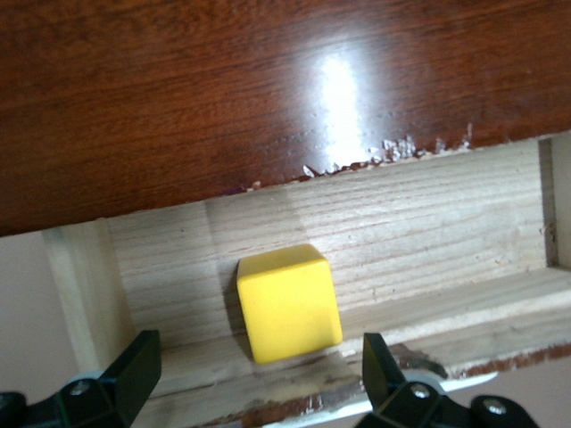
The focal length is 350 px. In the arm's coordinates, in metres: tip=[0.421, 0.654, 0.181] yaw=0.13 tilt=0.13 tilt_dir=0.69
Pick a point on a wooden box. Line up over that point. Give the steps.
Wooden box: pixel (224, 98)
Going straight down, the gripper lands at: (263, 326)
Error right in the image ≈ -0.014 m
Error up in the image ≈ 0.106 m
Image right, in the arm's axes = (cos(yaw), sin(yaw)) = (cos(0.13), sin(0.13)) = (0.992, 0.130)
Image up, in the arm's axes = (-sin(yaw), cos(yaw)) = (-0.130, 0.992)
Move = error right * image right + error up * image up = -0.014 * (0.992, 0.130) + 0.106 * (-0.130, 0.992) = (-0.028, 0.103) m
New position = tip + move = (0.421, 0.654) + (-0.028, 0.103) = (0.393, 0.757) m
Length of the move = sqrt((-0.028)^2 + 0.103^2) = 0.107 m
Lined up before the move (within 0.02 m)? 0.107 >= 0.02, so no
